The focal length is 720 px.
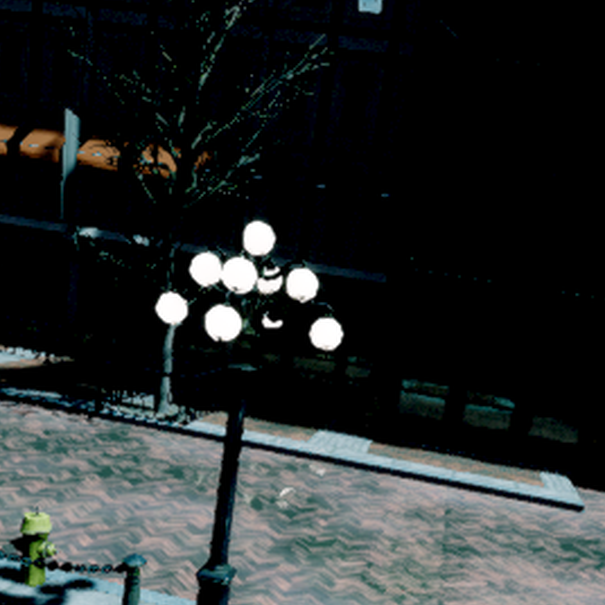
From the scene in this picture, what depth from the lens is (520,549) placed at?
10.4 meters

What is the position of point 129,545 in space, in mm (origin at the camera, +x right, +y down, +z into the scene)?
(-2130, 3022, 8528)

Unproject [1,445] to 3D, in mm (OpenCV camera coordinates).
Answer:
(-5052, 2496, 12053)

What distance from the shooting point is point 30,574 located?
22.3 feet

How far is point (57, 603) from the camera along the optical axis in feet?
21.4

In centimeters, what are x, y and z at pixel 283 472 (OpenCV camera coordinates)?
(-35, 318, 1284)

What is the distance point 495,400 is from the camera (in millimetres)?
15917

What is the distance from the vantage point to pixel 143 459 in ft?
40.8

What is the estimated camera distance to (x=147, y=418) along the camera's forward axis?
15.0 m

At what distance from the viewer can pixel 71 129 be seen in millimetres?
21561

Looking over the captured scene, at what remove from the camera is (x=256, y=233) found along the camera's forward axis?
5659mm

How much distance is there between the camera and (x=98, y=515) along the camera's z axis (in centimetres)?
939
